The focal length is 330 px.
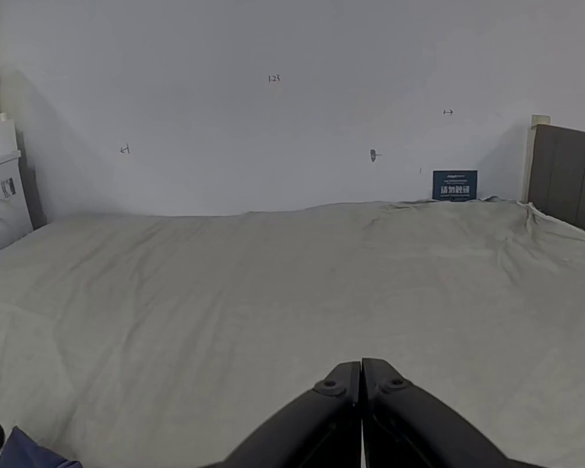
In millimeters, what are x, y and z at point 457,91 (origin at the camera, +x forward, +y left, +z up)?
(983, -561, 504)

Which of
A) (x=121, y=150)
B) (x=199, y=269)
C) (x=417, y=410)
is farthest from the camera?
(x=121, y=150)

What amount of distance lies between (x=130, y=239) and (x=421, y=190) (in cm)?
102.5

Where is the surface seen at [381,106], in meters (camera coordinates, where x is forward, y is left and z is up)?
(1.047, -0.293, 0.438)

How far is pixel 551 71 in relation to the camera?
875mm

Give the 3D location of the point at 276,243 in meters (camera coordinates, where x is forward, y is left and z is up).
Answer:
(0.894, 0.043, -0.026)

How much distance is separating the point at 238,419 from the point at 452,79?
3.780ft

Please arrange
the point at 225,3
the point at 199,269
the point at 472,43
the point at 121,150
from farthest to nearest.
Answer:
the point at 121,150 > the point at 225,3 > the point at 472,43 > the point at 199,269

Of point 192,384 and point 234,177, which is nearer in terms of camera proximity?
point 192,384

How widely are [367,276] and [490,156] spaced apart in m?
0.78

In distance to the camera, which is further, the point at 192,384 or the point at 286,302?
the point at 286,302

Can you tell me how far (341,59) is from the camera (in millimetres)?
1007

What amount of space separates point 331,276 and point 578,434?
54.1 cm

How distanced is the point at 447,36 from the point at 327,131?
0.55m

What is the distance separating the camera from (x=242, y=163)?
3.900ft

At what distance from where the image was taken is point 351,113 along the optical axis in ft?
3.51

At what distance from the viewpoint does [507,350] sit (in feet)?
1.34

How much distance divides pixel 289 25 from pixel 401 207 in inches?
29.09

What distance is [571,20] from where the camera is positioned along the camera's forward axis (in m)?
0.77

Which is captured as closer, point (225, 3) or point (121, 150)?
point (225, 3)

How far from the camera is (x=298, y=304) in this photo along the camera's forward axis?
0.61 metres

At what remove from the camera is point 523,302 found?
49.3cm

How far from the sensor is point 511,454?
0.27 m
